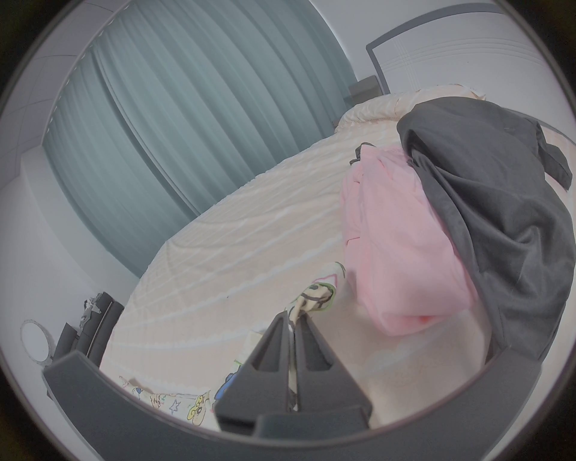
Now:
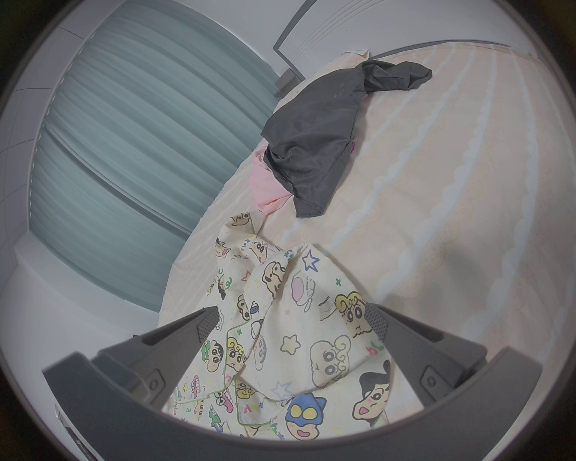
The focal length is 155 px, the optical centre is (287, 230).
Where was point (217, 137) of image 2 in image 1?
[268, 120]
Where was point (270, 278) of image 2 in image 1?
out of view
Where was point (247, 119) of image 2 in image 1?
[308, 114]
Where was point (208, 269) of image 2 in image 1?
[196, 324]
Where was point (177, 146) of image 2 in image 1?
[219, 114]
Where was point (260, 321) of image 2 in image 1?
out of view
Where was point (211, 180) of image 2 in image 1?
[242, 166]
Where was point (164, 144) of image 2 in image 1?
[206, 106]
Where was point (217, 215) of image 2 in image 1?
[237, 219]
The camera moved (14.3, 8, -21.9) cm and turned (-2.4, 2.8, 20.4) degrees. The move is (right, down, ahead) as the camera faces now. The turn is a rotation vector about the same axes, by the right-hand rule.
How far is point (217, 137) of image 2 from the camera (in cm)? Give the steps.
In image 1: (268, 120)
Lens distortion: too large to triangulate
Estimated depth: about 115.4 cm
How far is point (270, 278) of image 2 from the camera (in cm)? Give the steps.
In image 1: out of view, so can't triangulate
Estimated depth: about 19.1 cm
